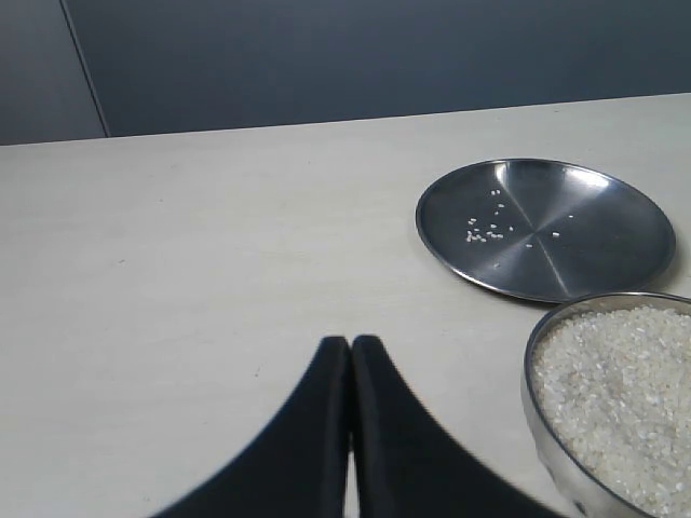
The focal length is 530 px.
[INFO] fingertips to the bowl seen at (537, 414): 8 centimeters to the right, 9 centimeters down, 9 centimeters forward.
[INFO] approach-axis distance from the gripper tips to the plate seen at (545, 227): 33 centimeters.
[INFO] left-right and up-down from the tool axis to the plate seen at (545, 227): 17 centimeters to the right, 8 centimeters down.
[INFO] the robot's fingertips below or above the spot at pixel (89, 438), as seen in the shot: Above.
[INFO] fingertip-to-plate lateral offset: 17 centimeters to the right.
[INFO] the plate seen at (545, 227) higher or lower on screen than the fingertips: Higher.
